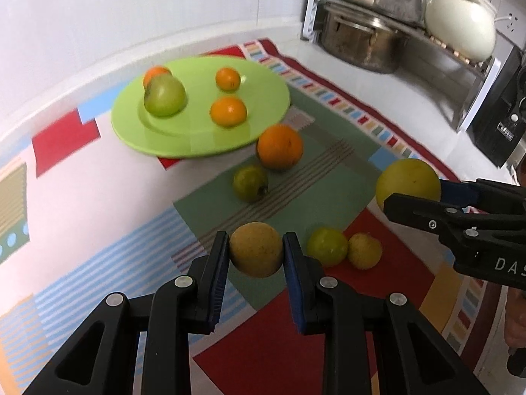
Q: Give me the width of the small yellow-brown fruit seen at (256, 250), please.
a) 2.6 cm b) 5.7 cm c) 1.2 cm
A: a
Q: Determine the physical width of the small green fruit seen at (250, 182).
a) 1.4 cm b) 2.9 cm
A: b
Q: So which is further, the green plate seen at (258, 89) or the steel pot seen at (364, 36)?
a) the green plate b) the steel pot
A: b
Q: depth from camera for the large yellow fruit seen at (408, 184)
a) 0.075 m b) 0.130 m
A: b
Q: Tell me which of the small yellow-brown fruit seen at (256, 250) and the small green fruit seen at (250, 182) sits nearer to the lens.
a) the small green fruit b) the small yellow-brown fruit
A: b
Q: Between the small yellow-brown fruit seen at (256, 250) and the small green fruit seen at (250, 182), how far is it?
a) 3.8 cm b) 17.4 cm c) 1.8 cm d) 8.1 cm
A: d
